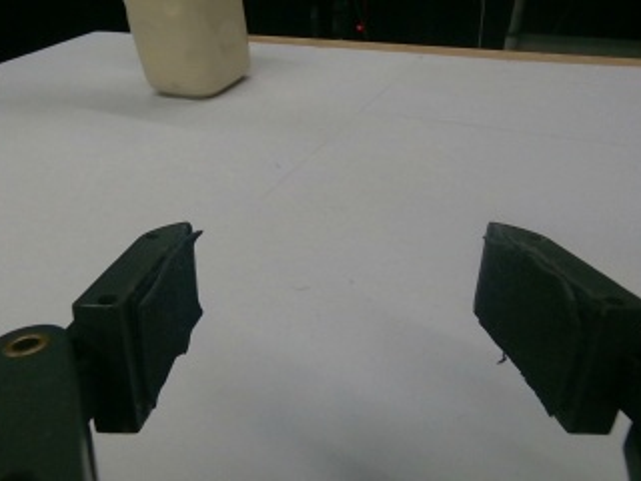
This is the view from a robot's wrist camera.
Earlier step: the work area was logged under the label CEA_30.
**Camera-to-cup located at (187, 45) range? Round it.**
34 centimeters

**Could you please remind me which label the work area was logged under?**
The work area was logged under the label CEA_30.

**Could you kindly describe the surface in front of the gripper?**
A flat, white tabletop

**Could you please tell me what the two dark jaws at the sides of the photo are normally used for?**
Gripping and holding objects

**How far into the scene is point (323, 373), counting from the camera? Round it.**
16 centimeters

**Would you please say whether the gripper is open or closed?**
The gripper is open.

